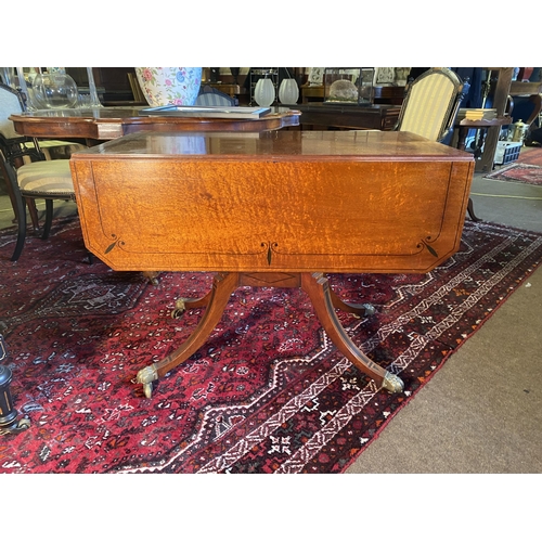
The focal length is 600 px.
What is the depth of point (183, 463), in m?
1.62
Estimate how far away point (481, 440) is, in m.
1.69
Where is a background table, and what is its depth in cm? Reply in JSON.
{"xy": [136, 121], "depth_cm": 209.0}
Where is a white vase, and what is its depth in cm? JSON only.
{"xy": [169, 85], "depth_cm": 245.6}
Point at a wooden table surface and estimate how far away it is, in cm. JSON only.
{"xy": [272, 215], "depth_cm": 154.9}
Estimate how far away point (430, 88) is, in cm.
267.5
